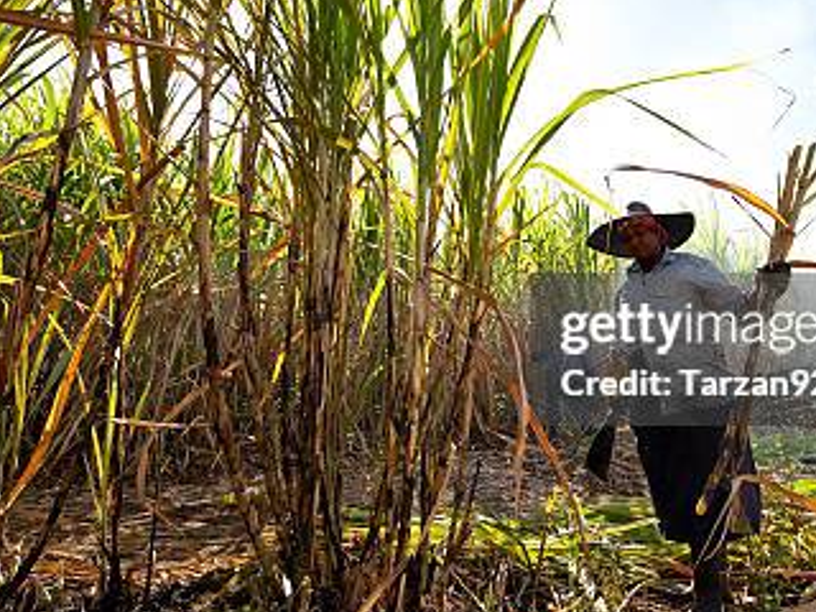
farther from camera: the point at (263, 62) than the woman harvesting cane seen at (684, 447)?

No

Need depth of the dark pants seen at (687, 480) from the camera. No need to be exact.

~430 centimetres

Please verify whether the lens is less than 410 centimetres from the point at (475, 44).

Yes

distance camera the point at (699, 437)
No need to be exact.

~429 centimetres

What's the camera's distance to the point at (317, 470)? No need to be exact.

~260 centimetres

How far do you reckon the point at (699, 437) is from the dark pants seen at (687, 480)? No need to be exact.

~18 centimetres

